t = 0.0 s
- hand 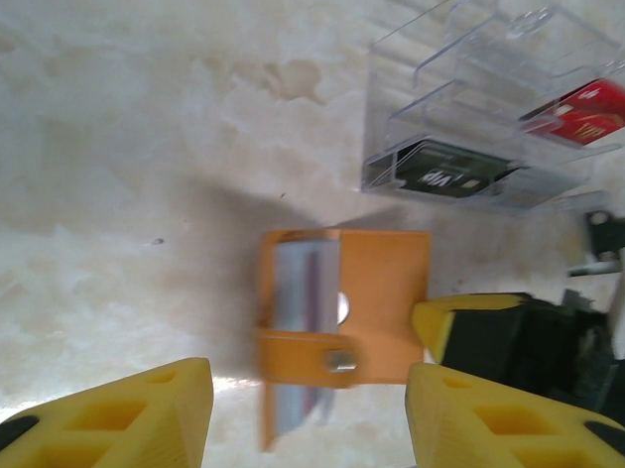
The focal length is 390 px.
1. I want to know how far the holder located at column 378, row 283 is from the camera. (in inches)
10.1
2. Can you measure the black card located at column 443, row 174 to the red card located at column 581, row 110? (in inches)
4.2
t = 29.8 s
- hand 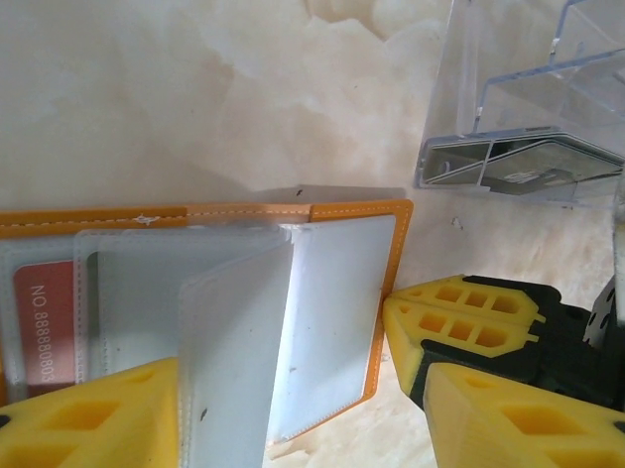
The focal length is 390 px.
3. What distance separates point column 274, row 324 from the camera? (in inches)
4.9
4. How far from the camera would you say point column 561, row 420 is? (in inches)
2.7
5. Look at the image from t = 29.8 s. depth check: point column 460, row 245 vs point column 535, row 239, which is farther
point column 535, row 239
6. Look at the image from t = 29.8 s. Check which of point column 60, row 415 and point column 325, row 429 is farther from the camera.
point column 325, row 429
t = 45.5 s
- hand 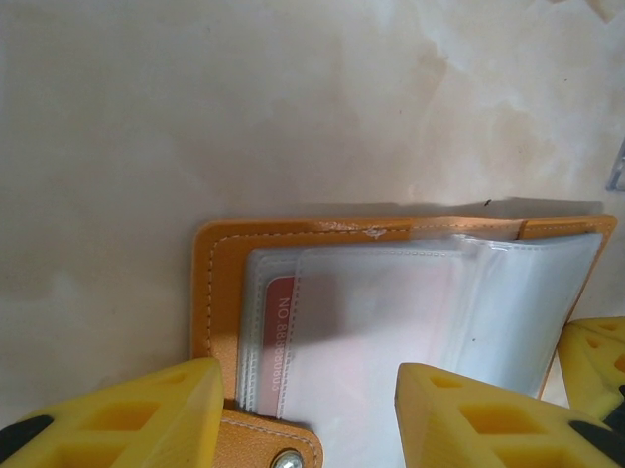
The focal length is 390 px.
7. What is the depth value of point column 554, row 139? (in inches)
5.1
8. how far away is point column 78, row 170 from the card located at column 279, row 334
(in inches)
2.3
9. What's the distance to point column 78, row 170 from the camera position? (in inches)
2.9
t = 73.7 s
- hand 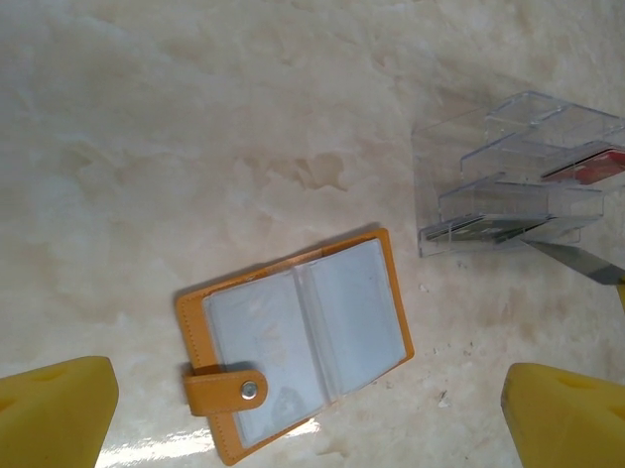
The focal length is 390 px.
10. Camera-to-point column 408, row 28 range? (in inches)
12.9
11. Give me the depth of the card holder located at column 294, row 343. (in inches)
9.6
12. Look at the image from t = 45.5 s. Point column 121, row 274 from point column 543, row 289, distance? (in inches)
5.3
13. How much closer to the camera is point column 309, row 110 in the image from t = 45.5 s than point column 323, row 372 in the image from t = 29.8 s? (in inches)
2.8
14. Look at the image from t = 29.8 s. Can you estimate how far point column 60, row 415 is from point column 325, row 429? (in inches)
5.8
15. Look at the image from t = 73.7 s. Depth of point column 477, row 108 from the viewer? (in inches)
14.6
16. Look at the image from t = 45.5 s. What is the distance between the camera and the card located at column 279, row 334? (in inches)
3.8
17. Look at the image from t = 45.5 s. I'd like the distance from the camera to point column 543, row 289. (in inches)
5.4
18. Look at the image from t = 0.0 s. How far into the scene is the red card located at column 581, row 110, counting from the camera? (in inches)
10.6
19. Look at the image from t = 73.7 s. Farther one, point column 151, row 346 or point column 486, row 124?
point column 486, row 124
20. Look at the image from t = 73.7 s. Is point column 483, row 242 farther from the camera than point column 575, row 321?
No
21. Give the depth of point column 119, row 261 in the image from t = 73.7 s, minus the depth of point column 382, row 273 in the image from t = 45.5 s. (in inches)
3.8
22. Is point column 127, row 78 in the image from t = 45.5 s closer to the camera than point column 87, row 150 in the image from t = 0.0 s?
Yes
